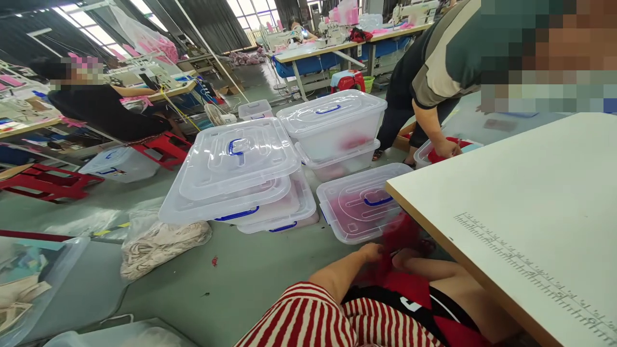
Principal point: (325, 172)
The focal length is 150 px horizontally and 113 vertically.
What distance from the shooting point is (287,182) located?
519 mm

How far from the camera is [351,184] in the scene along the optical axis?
829mm

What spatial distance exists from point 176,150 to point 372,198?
2.22m

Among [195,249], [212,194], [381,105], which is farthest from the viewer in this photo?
[195,249]

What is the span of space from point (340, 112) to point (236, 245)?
1296mm

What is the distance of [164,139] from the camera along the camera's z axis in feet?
5.14

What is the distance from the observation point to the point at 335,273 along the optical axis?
0.30m

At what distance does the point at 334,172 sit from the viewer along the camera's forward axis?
1.31 metres

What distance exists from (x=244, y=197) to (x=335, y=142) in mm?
640

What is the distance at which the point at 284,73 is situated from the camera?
222.7 centimetres

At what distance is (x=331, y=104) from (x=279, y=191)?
73.9 cm

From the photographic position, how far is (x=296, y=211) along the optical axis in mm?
754

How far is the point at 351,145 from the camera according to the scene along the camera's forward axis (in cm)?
99.1

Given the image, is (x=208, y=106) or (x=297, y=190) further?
(x=208, y=106)

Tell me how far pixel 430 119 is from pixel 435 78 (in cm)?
17.1

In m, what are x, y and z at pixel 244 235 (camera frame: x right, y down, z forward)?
(-0.576, 0.594, 1.084)

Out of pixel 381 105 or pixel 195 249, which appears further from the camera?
pixel 195 249

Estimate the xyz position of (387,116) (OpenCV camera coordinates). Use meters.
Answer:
(0.374, -0.445, 0.926)

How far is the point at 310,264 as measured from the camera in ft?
2.45

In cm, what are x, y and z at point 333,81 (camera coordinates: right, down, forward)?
(10.0, -143.7, 183.4)

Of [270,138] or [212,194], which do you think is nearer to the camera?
[212,194]

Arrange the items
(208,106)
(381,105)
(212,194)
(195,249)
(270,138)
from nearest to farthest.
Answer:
(212,194) → (270,138) → (381,105) → (195,249) → (208,106)

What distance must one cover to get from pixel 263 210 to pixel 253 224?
12.3cm
